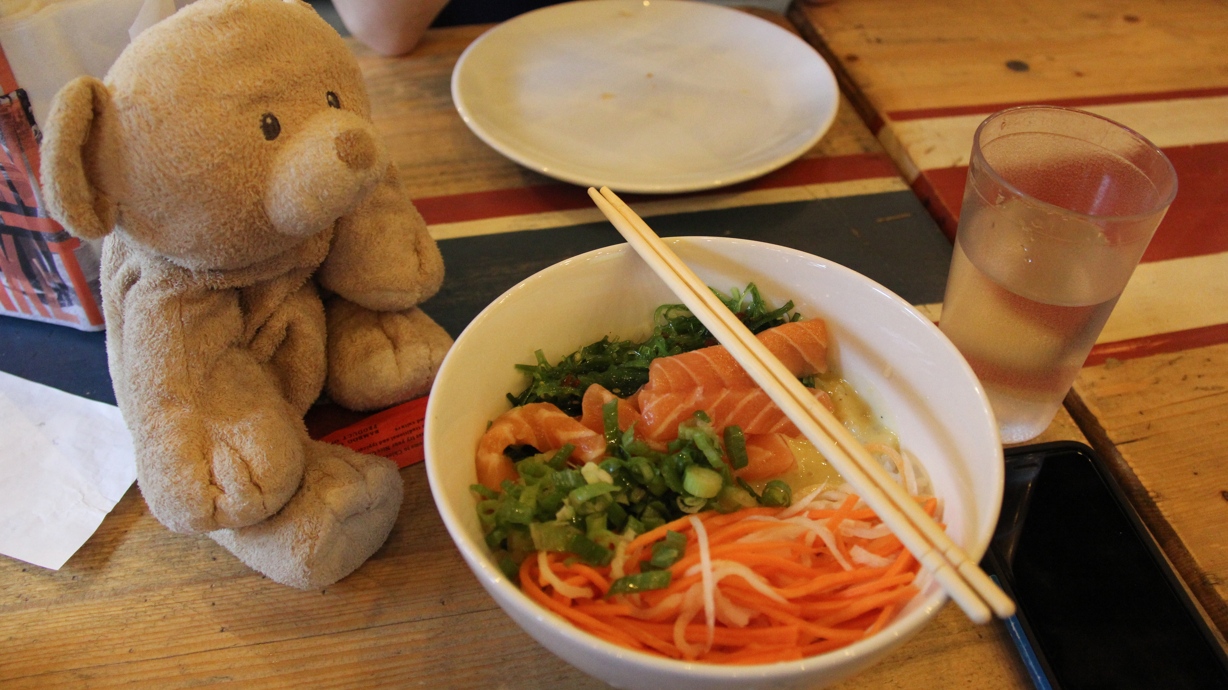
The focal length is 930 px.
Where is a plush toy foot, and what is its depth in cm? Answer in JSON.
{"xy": [322, 519], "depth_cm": 29.5}
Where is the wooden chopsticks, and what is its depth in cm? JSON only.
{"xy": [817, 423], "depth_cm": 26.6}
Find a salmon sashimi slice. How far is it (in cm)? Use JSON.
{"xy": [729, 373], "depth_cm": 30.8}
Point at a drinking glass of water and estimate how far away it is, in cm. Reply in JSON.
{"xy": [1046, 251], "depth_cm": 31.0}
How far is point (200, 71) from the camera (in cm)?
26.1
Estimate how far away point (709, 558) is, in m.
0.260
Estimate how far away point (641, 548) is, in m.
0.270
